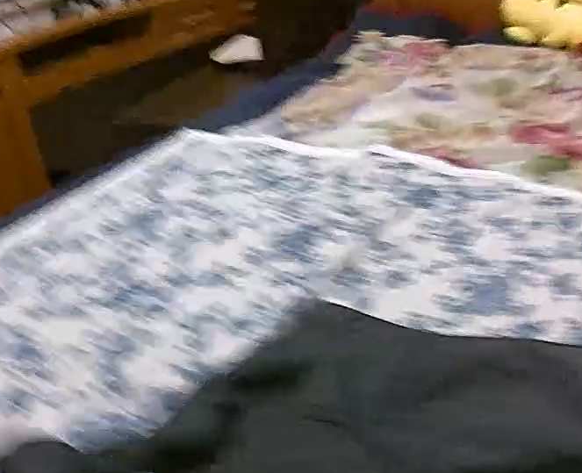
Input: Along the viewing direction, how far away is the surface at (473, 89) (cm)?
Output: ~113.4 centimeters
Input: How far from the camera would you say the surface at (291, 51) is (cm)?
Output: ~140.2 centimeters
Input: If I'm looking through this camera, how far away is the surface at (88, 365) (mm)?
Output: ~389 millimeters
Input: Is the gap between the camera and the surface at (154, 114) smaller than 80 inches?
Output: yes
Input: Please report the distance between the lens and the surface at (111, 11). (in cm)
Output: ~136.3 centimeters
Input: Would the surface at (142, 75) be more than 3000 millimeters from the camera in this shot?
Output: no
